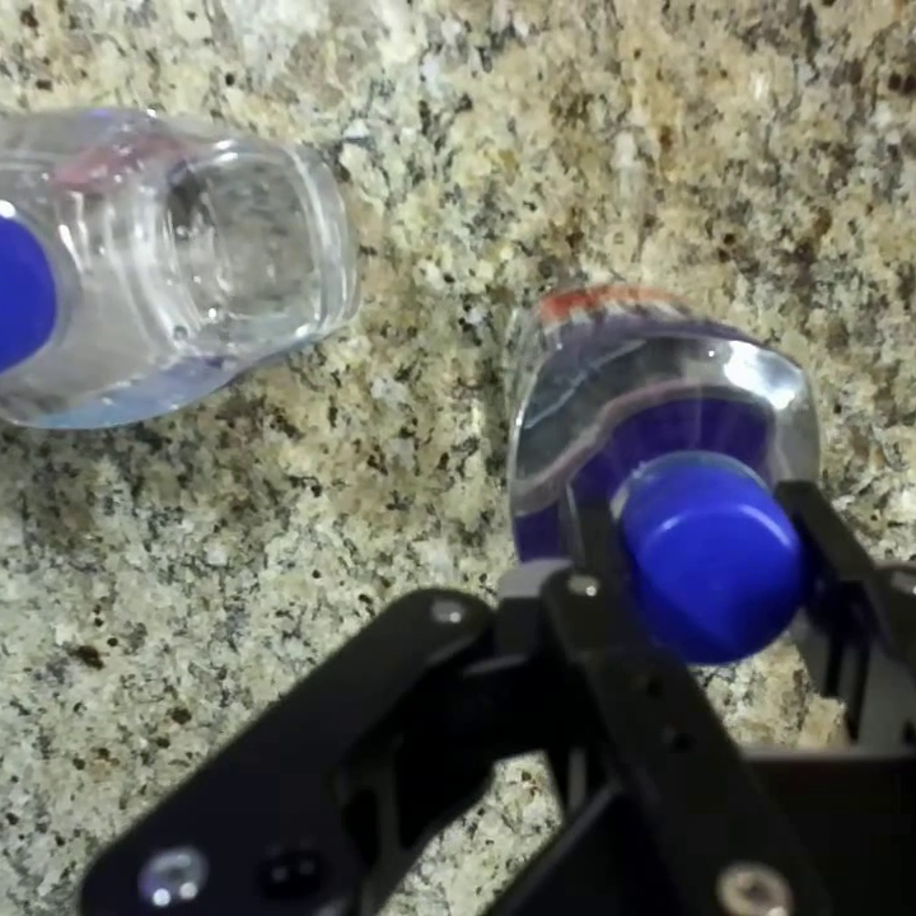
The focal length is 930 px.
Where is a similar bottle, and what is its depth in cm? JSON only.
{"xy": [74, 258], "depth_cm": 16.9}
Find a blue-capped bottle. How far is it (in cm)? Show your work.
Position in the image: (662, 409)
Edge pixels: (508, 473), (816, 473)
Size in pixels = 816 - 508 = 308 px
Actual size: about 6.3 cm
Distance from the camera = focal length * actual size / size in pixels = 930 * 6.3 / 308 = 19.0 cm
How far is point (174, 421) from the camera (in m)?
0.336
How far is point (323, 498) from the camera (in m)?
0.340
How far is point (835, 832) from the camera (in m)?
0.087
